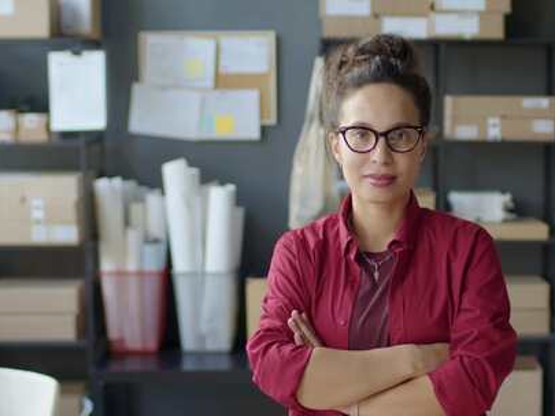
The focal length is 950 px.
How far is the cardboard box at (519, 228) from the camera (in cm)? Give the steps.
Endpoints: (483, 227), (549, 228)
Real size ≈ 25.2 cm
Apparent size = √((549 - 483)² + (228 - 227)²) = 66 px
Depth = focal length · real size / apparent size = 950 · 25.2 / 66 = 362.7 cm
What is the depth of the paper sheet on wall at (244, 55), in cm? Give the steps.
Endpoints: (219, 55), (270, 55)
Real size ≈ 20.8 cm
Apparent size = 270 - 219 = 51 px
Depth = focal length · real size / apparent size = 950 · 20.8 / 51 = 387.5 cm
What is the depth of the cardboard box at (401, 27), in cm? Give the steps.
Endpoints: (380, 27), (428, 27)
Real size ≈ 18.3 cm
Apparent size = 428 - 380 = 48 px
Depth = focal length · real size / apparent size = 950 · 18.3 / 48 = 362.2 cm
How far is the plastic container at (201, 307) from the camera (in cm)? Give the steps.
Endpoints: (204, 272), (204, 352)
Real size ≈ 31.4 cm
Apparent size = 352 - 272 = 80 px
Depth = focal length · real size / apparent size = 950 · 31.4 / 80 = 372.9 cm
